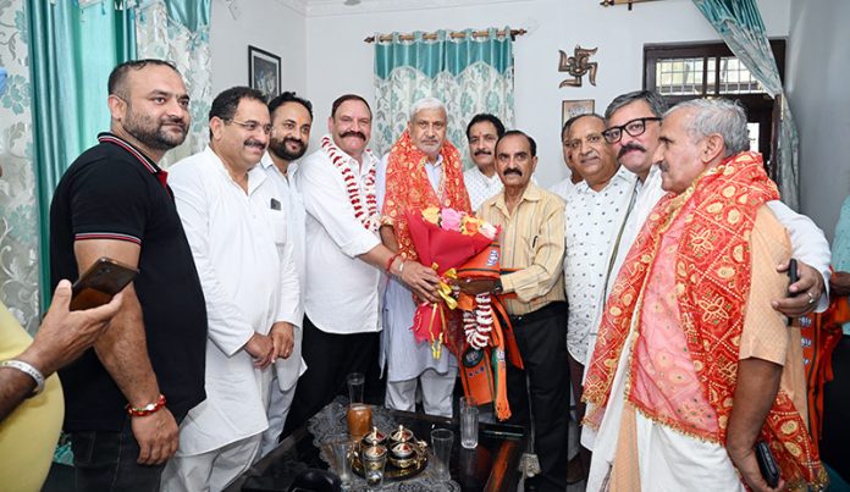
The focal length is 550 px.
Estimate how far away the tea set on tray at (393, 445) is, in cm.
180.1
